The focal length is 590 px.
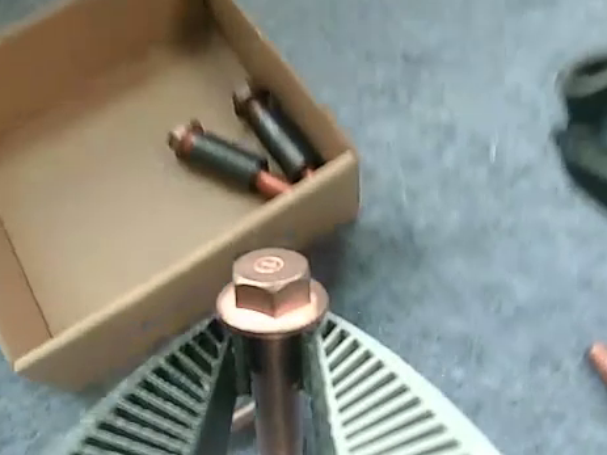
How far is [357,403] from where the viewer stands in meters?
0.095

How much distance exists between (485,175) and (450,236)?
0.117 ft

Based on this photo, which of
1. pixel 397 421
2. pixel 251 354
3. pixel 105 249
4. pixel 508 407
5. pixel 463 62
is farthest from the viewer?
pixel 463 62

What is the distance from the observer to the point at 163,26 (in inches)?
12.47

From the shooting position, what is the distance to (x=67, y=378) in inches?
9.45

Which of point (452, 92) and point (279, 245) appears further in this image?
point (452, 92)

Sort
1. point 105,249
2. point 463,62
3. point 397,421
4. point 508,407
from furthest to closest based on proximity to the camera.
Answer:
point 463,62
point 105,249
point 508,407
point 397,421

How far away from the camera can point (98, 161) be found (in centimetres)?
30.3

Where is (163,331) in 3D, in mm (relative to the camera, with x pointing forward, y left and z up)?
(255, 61, -45)

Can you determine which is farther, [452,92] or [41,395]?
[452,92]

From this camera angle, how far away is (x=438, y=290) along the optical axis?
260 millimetres

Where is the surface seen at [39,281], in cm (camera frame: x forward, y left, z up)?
(27.9, 12.5, -2.5)

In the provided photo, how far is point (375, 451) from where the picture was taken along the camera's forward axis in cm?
8.5

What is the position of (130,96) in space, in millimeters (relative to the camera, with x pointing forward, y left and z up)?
(316, 93, 70)

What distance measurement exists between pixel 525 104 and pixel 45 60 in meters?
0.237

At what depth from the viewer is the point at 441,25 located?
31.5cm

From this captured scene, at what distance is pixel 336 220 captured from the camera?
269 millimetres

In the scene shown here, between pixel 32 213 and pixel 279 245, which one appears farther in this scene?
pixel 32 213

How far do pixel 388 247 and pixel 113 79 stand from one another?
0.176 metres

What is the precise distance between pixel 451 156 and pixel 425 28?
7.8cm

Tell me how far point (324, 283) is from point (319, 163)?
57mm

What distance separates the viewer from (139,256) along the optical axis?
27.9cm

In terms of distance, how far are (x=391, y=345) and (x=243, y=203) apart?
0.096 metres
